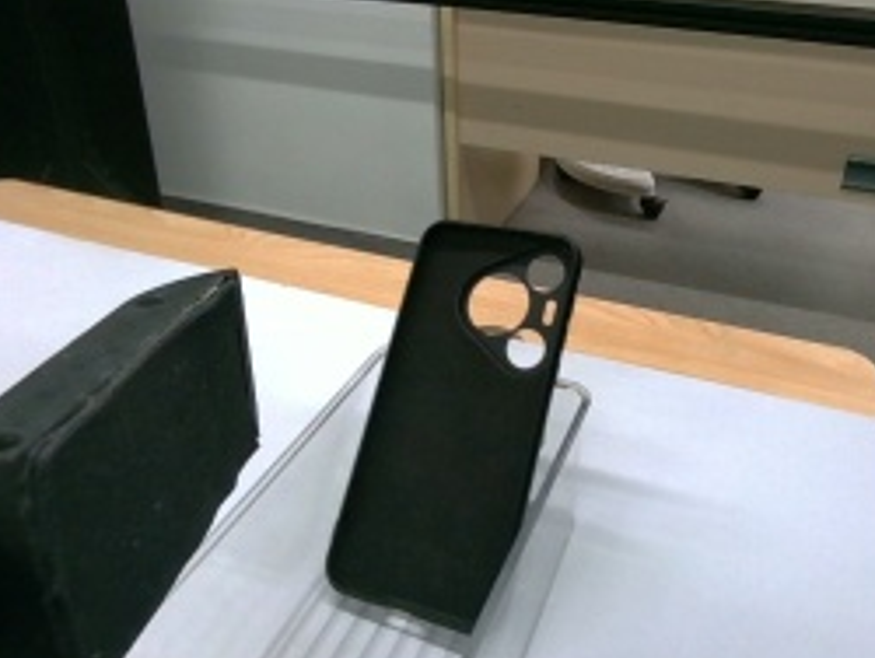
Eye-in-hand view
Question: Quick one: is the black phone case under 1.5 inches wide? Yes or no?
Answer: no

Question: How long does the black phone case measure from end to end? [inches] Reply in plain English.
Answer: I'd put the black phone case at 6.5 inches.

